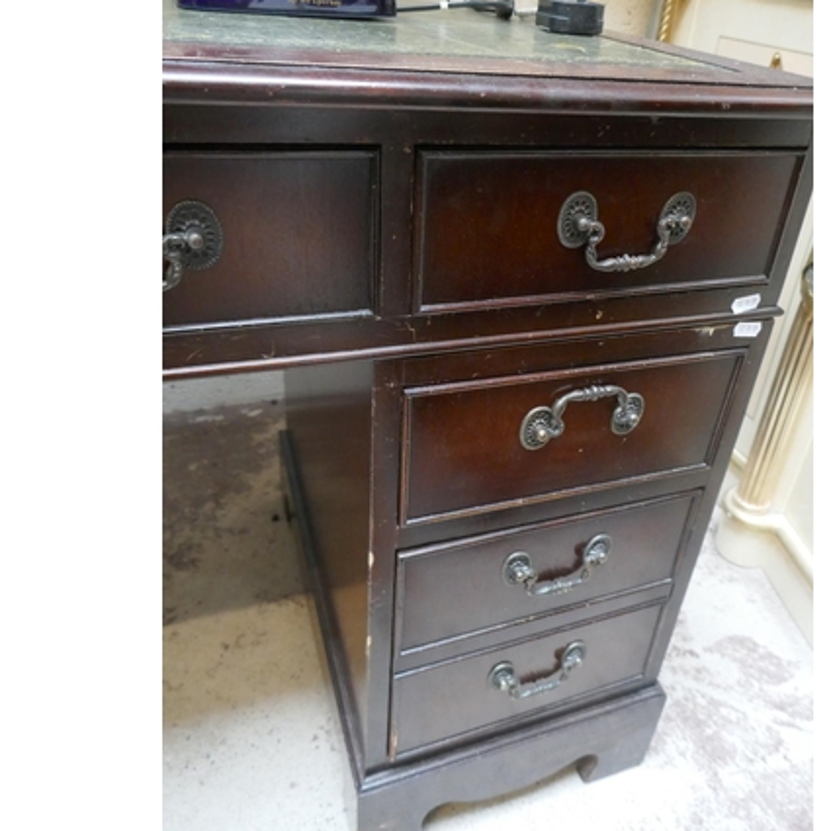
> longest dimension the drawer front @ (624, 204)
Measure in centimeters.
24.5
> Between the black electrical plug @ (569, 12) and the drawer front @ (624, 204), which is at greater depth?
black electrical plug
